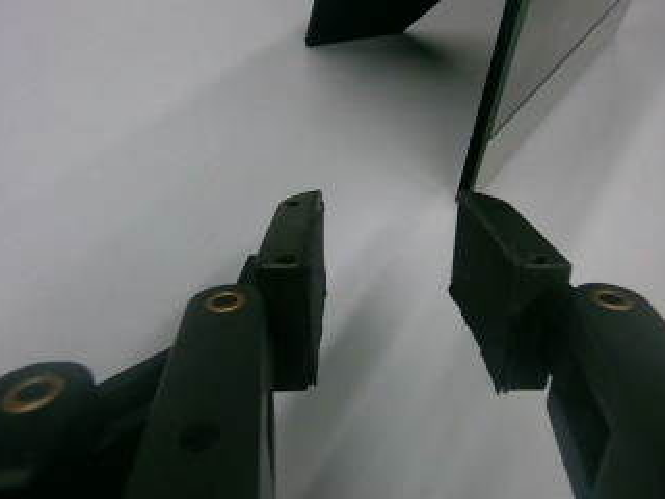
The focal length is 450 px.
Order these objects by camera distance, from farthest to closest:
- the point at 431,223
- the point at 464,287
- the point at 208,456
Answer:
the point at 431,223, the point at 464,287, the point at 208,456

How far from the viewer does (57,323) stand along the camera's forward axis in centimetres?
12.0

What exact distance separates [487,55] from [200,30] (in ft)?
0.41

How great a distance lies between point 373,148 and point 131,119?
3.28 inches

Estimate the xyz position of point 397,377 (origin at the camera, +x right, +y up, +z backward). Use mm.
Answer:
(18, -36, -125)

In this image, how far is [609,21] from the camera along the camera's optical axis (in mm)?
211

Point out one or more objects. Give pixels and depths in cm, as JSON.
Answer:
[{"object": "black back stand", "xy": [368, 21], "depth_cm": 19.4}]

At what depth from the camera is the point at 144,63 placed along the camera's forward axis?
0.558 feet

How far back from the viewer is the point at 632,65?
8.65 inches

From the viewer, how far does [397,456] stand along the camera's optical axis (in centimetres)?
11.5

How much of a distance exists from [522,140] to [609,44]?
107 mm

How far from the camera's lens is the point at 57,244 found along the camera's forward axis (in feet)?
0.43

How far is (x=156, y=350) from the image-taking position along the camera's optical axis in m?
0.12

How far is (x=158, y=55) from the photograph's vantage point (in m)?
0.17

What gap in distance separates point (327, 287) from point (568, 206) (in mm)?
100

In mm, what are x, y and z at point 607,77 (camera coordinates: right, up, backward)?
(135, 84, -211)

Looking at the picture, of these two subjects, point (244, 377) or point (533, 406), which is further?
point (533, 406)

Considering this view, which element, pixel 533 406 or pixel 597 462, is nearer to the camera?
pixel 597 462
